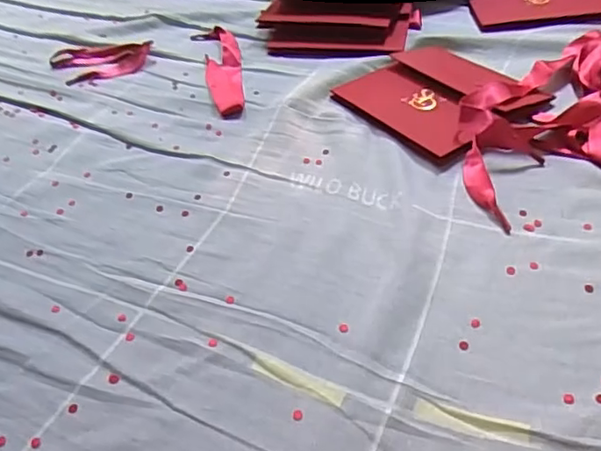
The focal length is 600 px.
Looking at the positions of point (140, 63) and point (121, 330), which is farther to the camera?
point (140, 63)

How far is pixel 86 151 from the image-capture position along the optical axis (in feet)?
1.721

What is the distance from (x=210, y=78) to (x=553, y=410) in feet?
1.443

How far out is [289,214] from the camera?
1.435ft

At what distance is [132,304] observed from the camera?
1.260 feet

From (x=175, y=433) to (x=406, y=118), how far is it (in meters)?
0.323

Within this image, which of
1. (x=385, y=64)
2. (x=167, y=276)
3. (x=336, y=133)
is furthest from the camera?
(x=385, y=64)

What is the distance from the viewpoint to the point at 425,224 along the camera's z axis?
0.416 metres

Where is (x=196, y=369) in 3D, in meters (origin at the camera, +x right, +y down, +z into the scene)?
(-0.060, 0.083, 0.345)

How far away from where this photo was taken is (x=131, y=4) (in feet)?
2.564

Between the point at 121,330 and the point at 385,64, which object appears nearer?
the point at 121,330

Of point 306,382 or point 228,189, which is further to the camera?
point 228,189

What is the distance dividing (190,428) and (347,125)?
29.4 centimetres

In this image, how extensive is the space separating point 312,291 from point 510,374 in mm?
126

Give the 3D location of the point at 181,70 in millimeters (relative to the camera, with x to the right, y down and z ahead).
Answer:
(-125, -162, 623)

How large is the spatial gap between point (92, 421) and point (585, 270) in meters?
0.310

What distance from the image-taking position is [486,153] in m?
0.475

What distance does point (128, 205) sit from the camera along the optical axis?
1.513ft

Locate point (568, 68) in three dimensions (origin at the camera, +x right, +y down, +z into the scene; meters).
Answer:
(0.247, -0.145, 0.549)

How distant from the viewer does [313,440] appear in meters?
0.307

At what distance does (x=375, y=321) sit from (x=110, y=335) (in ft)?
0.534

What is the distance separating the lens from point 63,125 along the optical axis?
0.566m

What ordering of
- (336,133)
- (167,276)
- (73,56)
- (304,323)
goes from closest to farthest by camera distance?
(304,323), (167,276), (336,133), (73,56)
